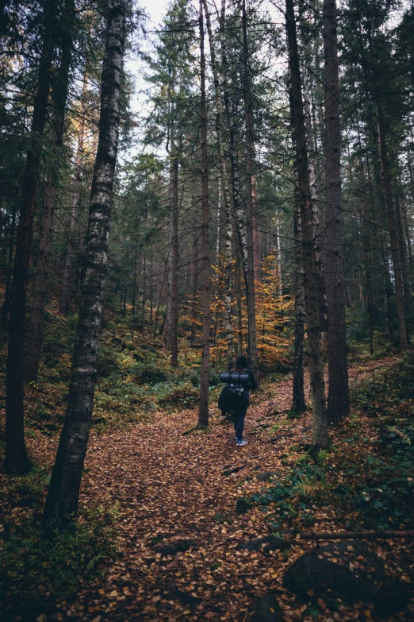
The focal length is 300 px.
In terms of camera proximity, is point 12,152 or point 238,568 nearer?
point 238,568

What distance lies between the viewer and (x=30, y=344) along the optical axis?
10984mm

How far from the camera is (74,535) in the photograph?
4070 millimetres

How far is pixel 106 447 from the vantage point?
848 cm

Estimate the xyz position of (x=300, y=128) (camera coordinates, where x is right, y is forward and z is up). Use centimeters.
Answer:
(185, 599, 363)

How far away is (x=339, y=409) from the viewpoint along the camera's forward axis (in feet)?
23.4

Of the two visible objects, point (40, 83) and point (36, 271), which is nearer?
point (40, 83)

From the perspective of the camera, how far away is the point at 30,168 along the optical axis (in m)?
5.80

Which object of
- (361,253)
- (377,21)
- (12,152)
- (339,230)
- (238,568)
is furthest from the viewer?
(361,253)

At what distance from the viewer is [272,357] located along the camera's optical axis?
54.2 ft

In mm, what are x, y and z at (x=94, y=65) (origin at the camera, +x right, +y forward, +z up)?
(-2584, 6938, 5643)

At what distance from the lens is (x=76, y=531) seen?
414cm

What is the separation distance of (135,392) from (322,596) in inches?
442

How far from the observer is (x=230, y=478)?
623 centimetres

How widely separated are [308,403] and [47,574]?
26.5 ft

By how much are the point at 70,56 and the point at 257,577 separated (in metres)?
9.26

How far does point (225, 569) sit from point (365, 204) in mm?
24242

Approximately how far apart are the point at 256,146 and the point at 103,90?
933 cm

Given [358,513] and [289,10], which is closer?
[358,513]

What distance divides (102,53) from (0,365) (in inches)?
380

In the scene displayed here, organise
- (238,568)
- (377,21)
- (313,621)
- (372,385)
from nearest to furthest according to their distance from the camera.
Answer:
(313,621), (238,568), (372,385), (377,21)

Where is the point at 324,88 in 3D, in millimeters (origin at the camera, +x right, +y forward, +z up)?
(2807, 7180, 5292)

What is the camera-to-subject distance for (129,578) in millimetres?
3656
